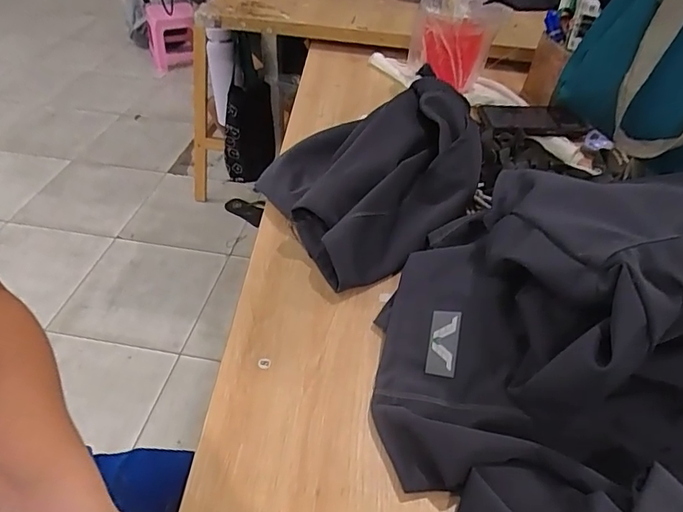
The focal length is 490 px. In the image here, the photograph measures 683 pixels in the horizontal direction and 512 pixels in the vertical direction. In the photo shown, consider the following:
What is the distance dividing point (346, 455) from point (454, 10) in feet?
2.126

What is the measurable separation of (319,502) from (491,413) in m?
0.150

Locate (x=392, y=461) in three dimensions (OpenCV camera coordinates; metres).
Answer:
(0.039, 0.160, 0.382)

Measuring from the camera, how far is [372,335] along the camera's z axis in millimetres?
475

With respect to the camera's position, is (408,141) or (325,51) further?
(325,51)

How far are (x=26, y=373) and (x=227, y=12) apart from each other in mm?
901

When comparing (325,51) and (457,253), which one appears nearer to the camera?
(457,253)

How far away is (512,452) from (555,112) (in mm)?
616

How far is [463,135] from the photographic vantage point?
563mm

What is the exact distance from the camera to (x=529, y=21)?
101.1cm

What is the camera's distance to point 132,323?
1414 mm

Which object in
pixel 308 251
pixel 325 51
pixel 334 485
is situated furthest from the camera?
pixel 325 51

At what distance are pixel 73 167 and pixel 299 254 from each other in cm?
173.0

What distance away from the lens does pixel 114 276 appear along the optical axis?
5.082 feet

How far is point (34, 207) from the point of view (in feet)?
5.892

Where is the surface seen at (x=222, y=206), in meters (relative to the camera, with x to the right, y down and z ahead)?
(-0.445, -0.185, 1.834)

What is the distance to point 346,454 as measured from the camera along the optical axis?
38.8 centimetres

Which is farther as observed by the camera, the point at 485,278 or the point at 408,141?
the point at 408,141

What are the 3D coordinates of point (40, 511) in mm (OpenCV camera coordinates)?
(-129, 110, 210)

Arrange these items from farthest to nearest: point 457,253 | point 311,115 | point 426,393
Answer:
point 311,115 → point 457,253 → point 426,393

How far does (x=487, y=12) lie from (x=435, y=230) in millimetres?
423

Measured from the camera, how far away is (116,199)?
6.143 feet

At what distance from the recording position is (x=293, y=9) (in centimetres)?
102.8
